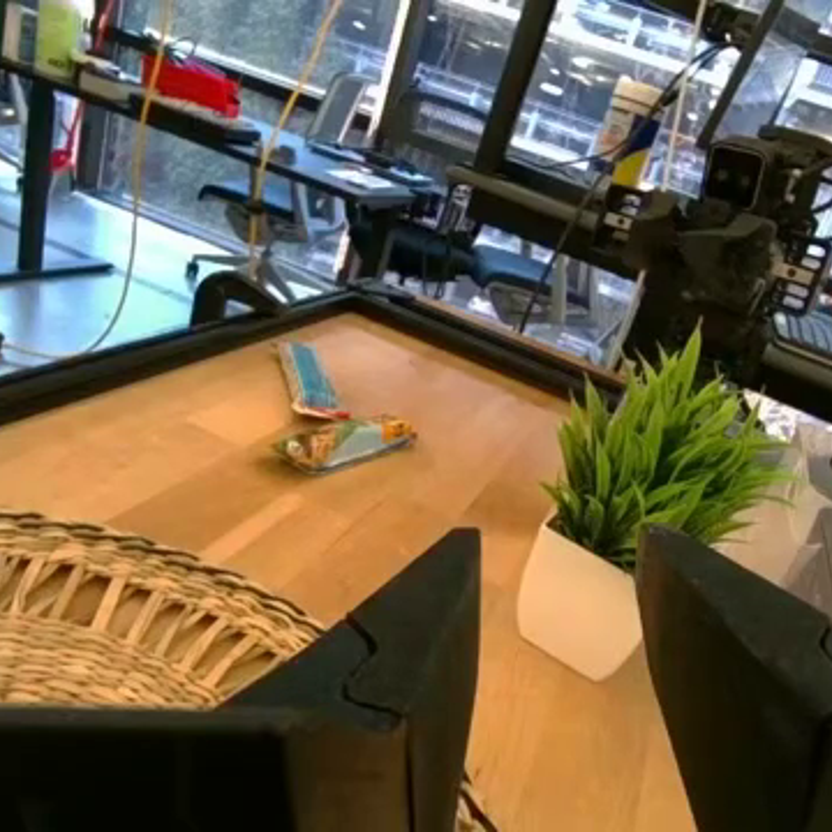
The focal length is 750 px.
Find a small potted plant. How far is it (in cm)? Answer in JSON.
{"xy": [666, 465], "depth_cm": 33.6}
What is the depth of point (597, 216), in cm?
106.1
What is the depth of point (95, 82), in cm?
212.2
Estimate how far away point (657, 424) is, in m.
0.339
